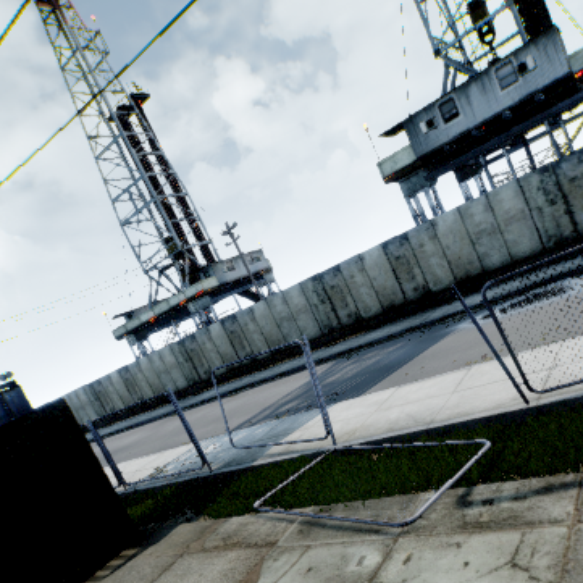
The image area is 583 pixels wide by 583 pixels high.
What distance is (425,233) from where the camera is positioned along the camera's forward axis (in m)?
21.6

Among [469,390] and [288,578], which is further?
[469,390]

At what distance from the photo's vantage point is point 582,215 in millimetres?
18165

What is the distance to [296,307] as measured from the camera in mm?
26249

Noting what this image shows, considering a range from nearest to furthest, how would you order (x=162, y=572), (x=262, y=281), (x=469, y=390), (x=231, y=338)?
(x=162, y=572), (x=469, y=390), (x=231, y=338), (x=262, y=281)

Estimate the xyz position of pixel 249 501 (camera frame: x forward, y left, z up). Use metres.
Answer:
(8.78, 0.73, -3.72)

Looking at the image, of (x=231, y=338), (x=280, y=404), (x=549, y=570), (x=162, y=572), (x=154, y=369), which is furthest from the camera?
(x=154, y=369)

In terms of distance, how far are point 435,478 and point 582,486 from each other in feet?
6.96

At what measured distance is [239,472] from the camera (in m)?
11.2

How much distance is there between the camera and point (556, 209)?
1860cm

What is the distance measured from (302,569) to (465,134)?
22.0 metres

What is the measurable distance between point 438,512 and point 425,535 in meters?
0.42

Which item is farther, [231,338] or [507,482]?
[231,338]

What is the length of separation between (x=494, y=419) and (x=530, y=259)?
14.0 metres

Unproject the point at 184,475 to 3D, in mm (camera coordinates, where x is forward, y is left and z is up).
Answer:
(12803, 2670, -4697)

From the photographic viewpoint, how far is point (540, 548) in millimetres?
4171

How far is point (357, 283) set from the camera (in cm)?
2393

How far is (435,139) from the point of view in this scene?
24031 millimetres

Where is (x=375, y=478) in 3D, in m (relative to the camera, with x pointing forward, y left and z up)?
(7.31, -1.25, -2.80)

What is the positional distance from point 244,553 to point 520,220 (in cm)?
1682

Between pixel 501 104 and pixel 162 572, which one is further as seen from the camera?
pixel 501 104

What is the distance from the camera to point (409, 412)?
376 inches

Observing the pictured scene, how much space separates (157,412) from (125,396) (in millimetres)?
5883
